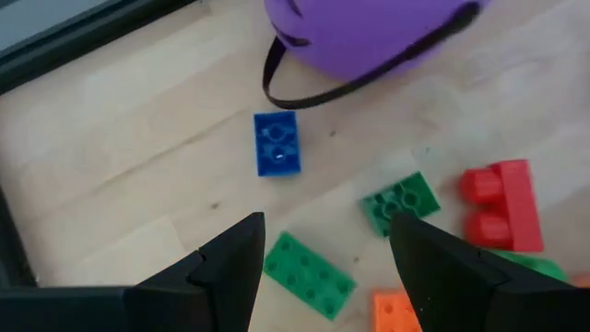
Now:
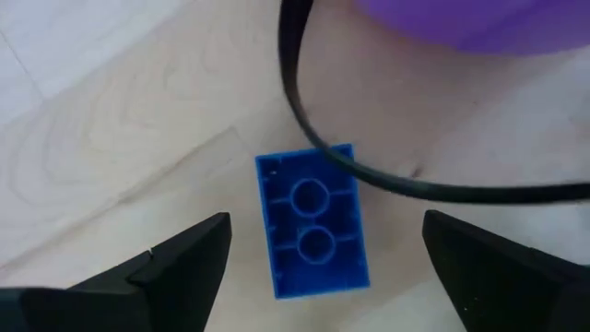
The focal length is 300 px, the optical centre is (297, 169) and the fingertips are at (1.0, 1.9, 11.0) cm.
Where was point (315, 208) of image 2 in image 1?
[278, 137]
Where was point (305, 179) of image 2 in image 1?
[275, 124]
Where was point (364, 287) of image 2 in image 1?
[297, 169]
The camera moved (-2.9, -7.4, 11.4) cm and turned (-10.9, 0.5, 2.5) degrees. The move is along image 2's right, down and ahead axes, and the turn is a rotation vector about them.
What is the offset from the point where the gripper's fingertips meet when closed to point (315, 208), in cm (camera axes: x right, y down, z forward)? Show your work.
Match in image 1: (278, 137)
Lens distortion: small
Corrected for the turn = (278, 137) rotated by (10.9, -0.5, -2.5) degrees = (272, 78)
Disparity in y = 78 - 208 = -130 px
Pixels from centre = 78 - 169 = -91 px
Depth = (focal length × move down - pixels from centre × move ahead) / disparity = (300 × (-7.4) - (-91) × 11.4) / (-130) = (-2220 - (-1037.4)) / (-130) = -1182.6 / (-130) = 9.1 cm
Right of the camera = (x - centre x) × depth / focal length = (315 - 297) × 9.1 / 300 = 0.5 cm
Down from the camera = (y - centre y) × depth / focal length = (208 - 169) × 9.1 / 300 = 1.2 cm
From the fingertips = (right, down, depth) - fingertips = (0.5, 1.2, 9.1) - (1.0, 1.9, 11.0) = (-0.5, -0.7, -1.9) cm
Between the fingers? maybe
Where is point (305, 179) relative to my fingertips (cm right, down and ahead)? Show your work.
Match in image 1: (275, 124)
Lens distortion: small
Corrected for the turn = (275, 124) rotated by (10.9, -0.5, -2.5) degrees = (268, 64)
Disparity in y = 64 - 179 = -115 px
Pixels from centre = 64 - 169 = -105 px
Depth = (focal length × move down - pixels from centre × move ahead) / disparity = (300 × (-7.4) - (-105) × 11.4) / (-115) = (-2220 - (-1197)) / (-115) = -1023 / (-115) = 8.9 cm
Right of the camera = (x - centre x) × depth / focal length = (305 - 297) × 8.9 / 300 = 0.2 cm
Down from the camera = (y - centre y) × depth / focal length = (179 - 169) × 8.9 / 300 = 0.3 cm
From the fingertips = (right, down, depth) - fingertips = (0.2, 0.3, 8.9) - (1.0, 1.9, 11.0) = (-0.8, -1.6, -2.1) cm
Between the fingers? no
